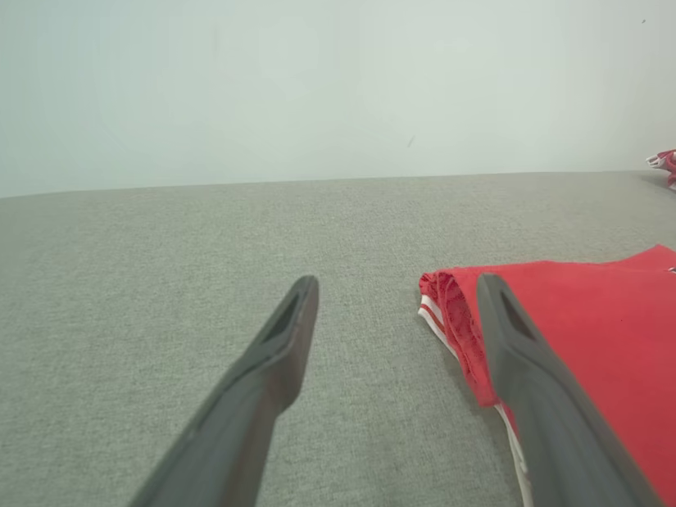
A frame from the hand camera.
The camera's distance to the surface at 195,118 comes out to 59.5 centimetres.
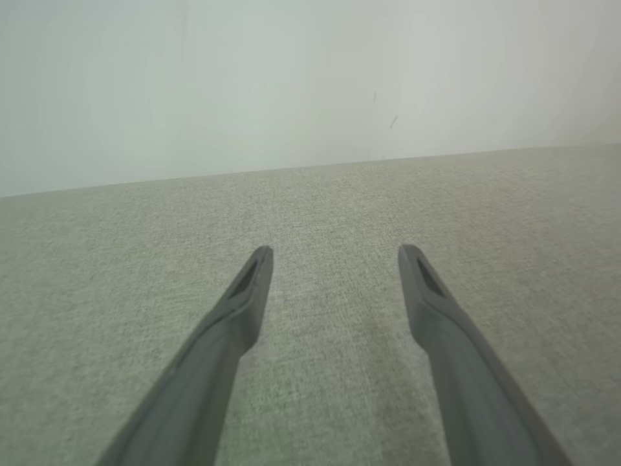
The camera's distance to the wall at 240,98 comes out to 43.0 centimetres.
